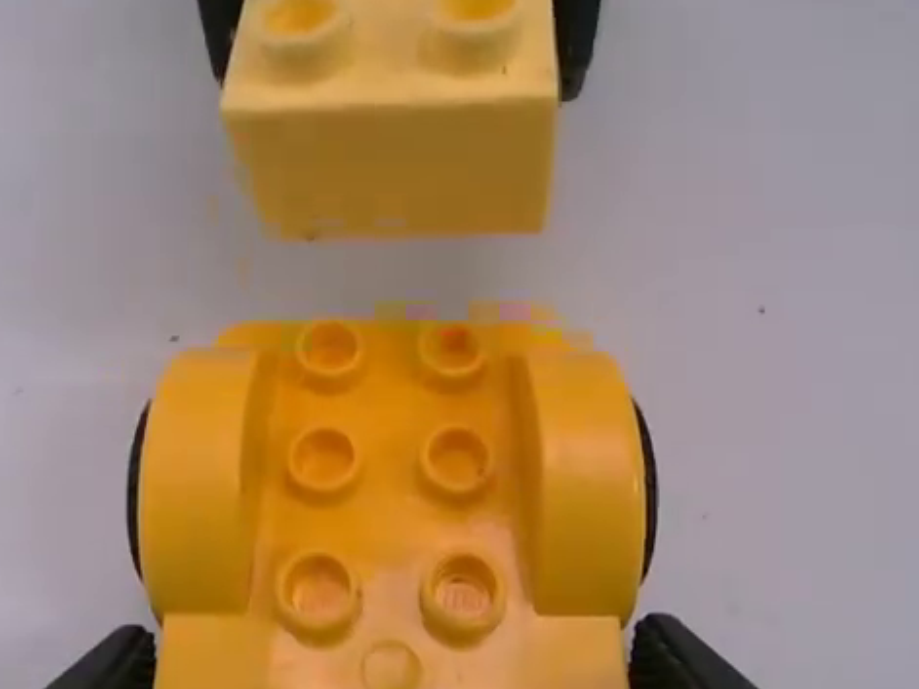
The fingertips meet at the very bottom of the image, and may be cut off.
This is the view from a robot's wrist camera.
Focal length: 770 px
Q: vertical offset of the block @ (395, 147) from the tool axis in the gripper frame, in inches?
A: Up: 2.4 in.
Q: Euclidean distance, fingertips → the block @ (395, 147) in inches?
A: About 2.4 in.
